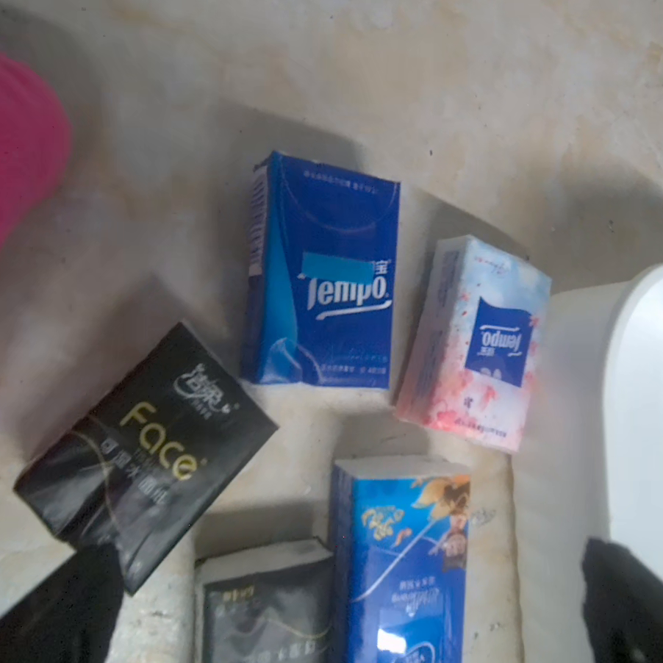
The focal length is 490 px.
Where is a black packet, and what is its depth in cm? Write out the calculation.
Pixel: (265, 648)
Endpoints: (194, 630), (327, 635)
Span in the image = sqrt((327 - 194)^2 + (635 - 630)^2) = 133 px
Real span ≈ 4.4 cm
Depth = focal length * real span / span in the image = 490 * 4.4 / 133 = 16.2 cm
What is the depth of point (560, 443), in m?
0.20
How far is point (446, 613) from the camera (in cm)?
18.5
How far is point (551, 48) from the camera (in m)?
0.26
